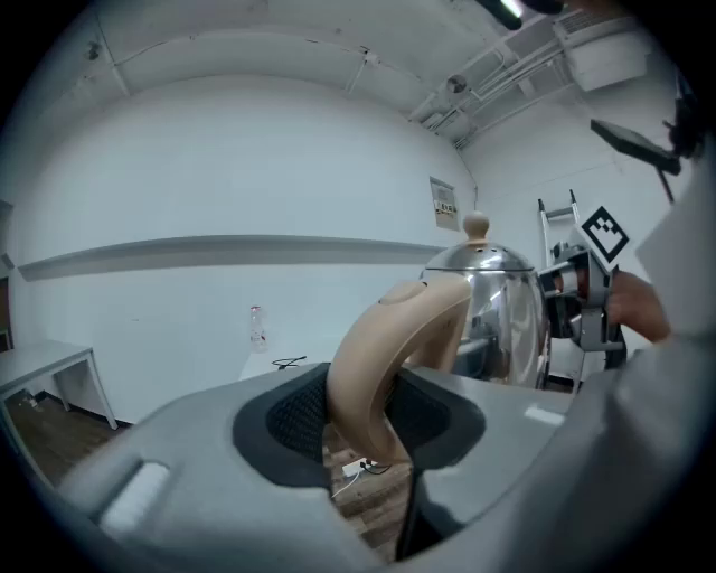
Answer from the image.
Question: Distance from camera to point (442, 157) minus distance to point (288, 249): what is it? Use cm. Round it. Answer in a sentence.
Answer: That's about 55 centimeters.

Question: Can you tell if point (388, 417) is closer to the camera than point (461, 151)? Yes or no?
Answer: yes

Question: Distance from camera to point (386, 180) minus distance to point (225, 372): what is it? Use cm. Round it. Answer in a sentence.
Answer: My estimate is 38 centimeters.

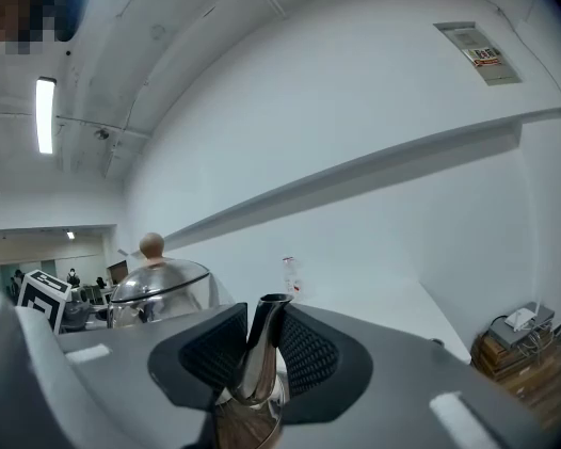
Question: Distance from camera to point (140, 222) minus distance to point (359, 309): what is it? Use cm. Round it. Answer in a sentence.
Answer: That's about 108 centimeters.

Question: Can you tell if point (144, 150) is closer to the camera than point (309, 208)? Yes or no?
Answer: no

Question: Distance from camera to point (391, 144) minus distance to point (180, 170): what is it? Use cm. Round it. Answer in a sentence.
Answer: My estimate is -72 centimeters.

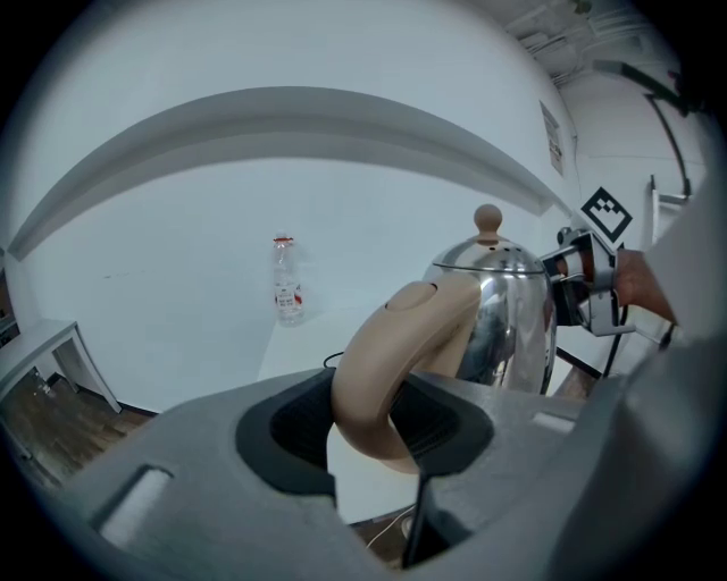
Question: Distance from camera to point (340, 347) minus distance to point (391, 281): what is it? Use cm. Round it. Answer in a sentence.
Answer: That's about -24 centimeters.

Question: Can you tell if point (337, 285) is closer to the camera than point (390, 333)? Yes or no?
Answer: no

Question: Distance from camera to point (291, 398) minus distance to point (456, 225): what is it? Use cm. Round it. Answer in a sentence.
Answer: My estimate is -63 centimeters.

